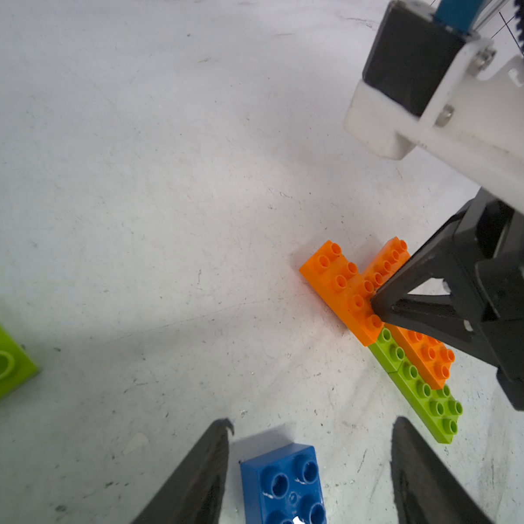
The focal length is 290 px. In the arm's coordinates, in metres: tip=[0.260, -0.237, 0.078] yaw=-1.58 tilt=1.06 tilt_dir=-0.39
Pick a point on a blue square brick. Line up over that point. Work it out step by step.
Blue square brick: pixel (285, 485)
Going straight down, the gripper lands at: (223, 426)
Offset right in the picture ≈ 0.022 m
Offset up in the picture ≈ -0.021 m
Picture right, in the arm's axes = (cos(yaw), sin(yaw)) = (cos(-1.58), sin(-1.58)) = (-0.009, -1.000)
Picture up, in the arm's axes = (-sin(yaw), cos(yaw)) = (1.000, -0.009)
Move = offset right × picture right + offset up × picture up = 0.022 × (-0.009, -1.000) + (-0.021) × (1.000, -0.009) = (-0.021, -0.022) m
Goal = tip + move = (0.260, -0.237) + (-0.021, -0.022) = (0.239, -0.259) m
Length of the move = √((-0.021)² + (-0.022)²) = 0.030 m
Lined up already (within 0.02 m)? 0.030 ≥ 0.02, so no
